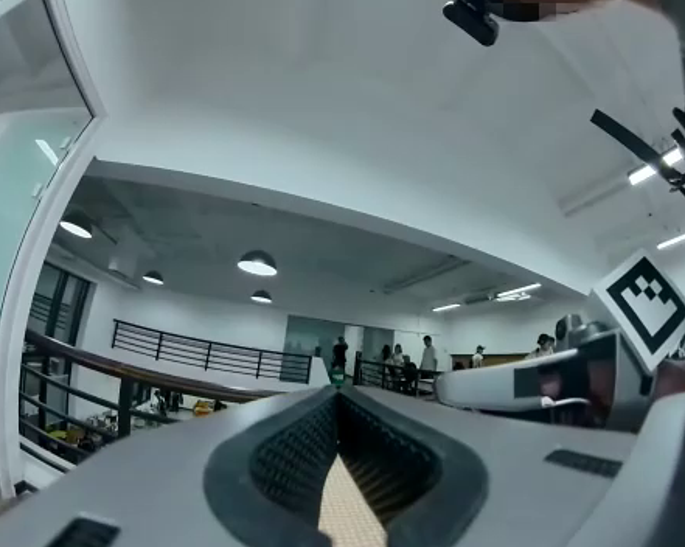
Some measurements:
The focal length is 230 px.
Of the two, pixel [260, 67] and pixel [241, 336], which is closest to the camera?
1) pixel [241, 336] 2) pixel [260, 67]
2)

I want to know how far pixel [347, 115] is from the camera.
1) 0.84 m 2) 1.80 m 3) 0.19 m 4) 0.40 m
2)

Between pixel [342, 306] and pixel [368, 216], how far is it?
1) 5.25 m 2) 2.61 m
1)

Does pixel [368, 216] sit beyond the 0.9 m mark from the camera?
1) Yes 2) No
1)

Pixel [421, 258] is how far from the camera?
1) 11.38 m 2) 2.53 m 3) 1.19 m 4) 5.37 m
4)

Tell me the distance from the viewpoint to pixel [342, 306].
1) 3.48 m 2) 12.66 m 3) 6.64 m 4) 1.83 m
3)

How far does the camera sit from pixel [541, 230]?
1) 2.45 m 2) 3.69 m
1)

